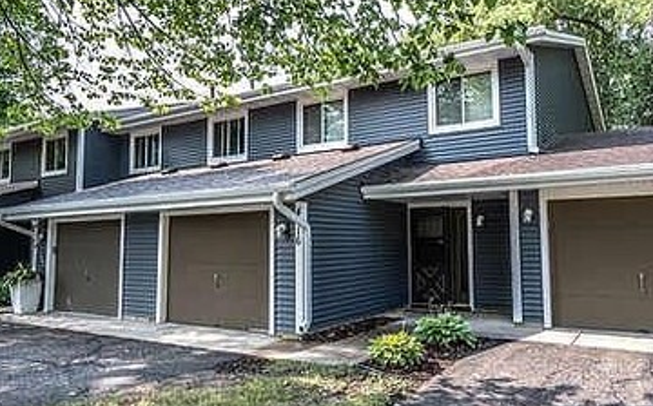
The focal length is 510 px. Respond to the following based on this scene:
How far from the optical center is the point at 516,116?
9.61 metres

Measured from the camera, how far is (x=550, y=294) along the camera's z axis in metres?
8.07

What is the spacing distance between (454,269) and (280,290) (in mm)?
3911

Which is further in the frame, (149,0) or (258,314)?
(258,314)

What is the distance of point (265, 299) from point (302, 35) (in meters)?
4.94

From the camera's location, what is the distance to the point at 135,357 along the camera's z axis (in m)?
7.57

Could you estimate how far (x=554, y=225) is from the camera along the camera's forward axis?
8191mm

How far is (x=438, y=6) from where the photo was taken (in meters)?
4.39

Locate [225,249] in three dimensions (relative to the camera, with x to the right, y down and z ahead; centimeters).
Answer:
(-183, 89, 972)

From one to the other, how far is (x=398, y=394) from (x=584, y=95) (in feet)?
37.3

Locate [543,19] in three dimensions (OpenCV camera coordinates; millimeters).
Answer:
(8081, -6783, 18372)

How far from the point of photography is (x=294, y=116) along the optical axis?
40.2 feet

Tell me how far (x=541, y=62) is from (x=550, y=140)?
5.25ft

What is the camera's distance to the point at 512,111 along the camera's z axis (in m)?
9.66

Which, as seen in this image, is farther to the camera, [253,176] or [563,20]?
[563,20]

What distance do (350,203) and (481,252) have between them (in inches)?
113

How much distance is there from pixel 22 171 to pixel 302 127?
10707mm

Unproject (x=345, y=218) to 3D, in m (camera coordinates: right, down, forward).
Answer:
(0.39, 0.30, 9.31)

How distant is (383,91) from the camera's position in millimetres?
11177

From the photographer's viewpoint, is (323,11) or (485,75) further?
(485,75)

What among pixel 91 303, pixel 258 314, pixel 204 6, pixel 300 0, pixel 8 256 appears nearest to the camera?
pixel 300 0

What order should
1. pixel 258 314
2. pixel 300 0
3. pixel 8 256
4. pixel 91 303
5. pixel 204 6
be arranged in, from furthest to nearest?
pixel 8 256 → pixel 91 303 → pixel 258 314 → pixel 204 6 → pixel 300 0

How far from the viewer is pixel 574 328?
7.82m
